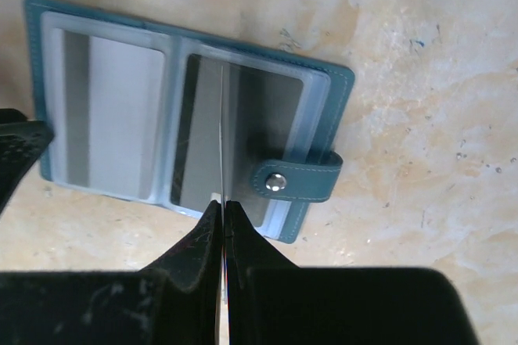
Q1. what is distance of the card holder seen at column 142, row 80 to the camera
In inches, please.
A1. ~6.4 inches

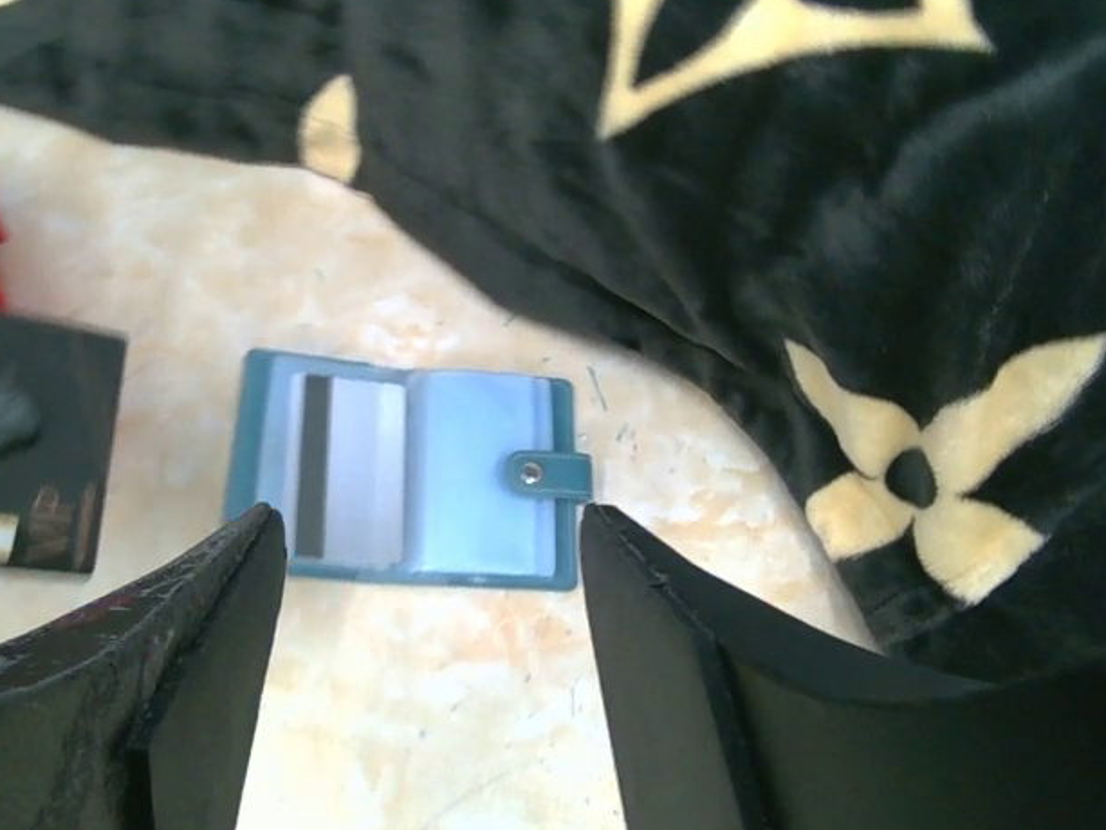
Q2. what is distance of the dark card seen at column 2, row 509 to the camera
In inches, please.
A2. ~8.5 inches

